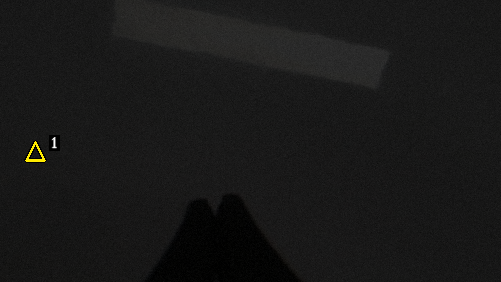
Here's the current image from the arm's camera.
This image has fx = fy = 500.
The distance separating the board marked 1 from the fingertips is 124 mm.
